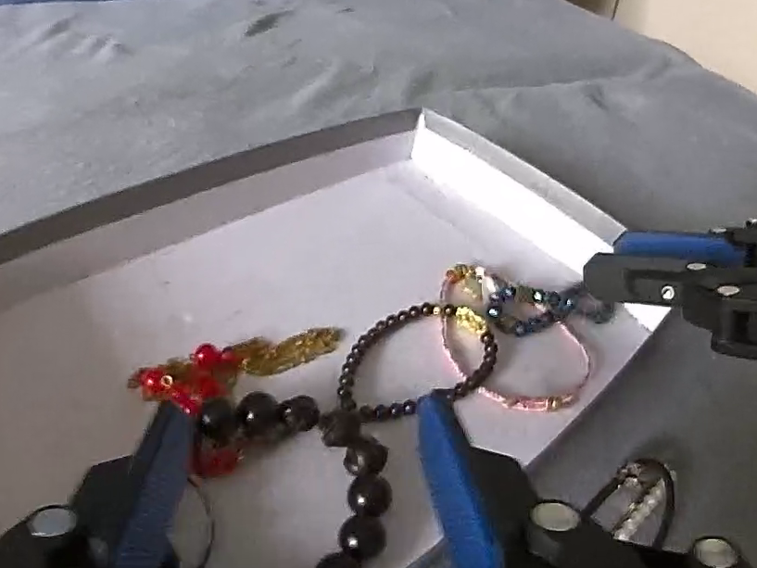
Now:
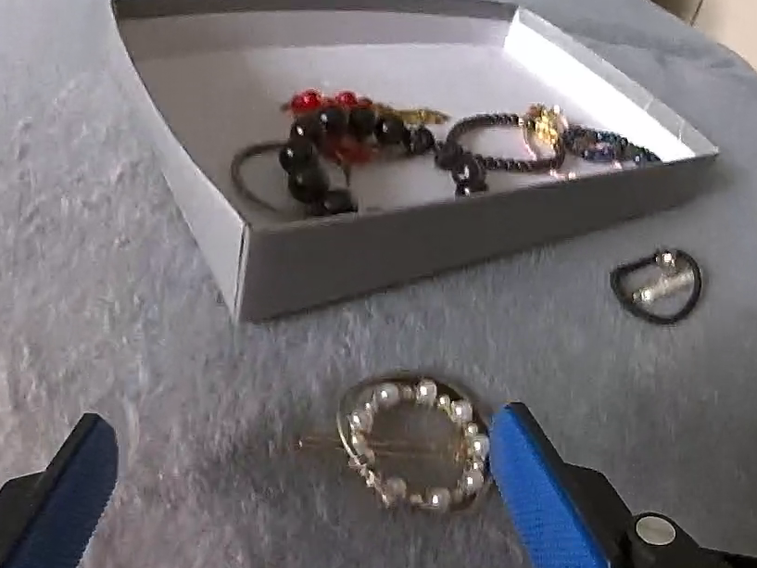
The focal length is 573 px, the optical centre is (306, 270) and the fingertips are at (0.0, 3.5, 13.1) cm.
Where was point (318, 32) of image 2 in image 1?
[169, 228]
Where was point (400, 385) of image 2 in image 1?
out of view
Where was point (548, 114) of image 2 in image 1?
[469, 279]
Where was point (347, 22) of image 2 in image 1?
[210, 202]
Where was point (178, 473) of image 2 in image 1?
out of view
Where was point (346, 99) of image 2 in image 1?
[201, 371]
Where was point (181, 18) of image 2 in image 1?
[2, 266]
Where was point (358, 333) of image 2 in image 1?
out of view
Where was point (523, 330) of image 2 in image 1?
out of view
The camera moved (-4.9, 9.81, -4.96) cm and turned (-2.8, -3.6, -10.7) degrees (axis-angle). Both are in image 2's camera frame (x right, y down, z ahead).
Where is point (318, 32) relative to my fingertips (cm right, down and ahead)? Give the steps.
Same point in image 1: (169, 228)
Lens distortion: too large to triangulate
Estimated depth ≈ 31.8 cm
Right of the camera ≈ 0.7 cm
Down from the camera ≈ -14.0 cm
Offset = (right, down, depth) − fingertips = (0.7, -14.0, 31.8) − (0.0, 3.5, 13.1) = (0.7, -17.5, 18.7) cm
Between the fingers? no
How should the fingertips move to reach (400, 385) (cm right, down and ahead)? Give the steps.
Same point in image 1: out of view, so can't triangulate
Estimated depth ≈ 15.8 cm
Right of the camera ≈ 2.7 cm
Down from the camera ≈ 3.3 cm
Offset = (right, down, depth) − fingertips = (2.7, 3.3, 15.8) − (0.0, 3.5, 13.1) = (2.7, -0.2, 2.7) cm
Between the fingers? no
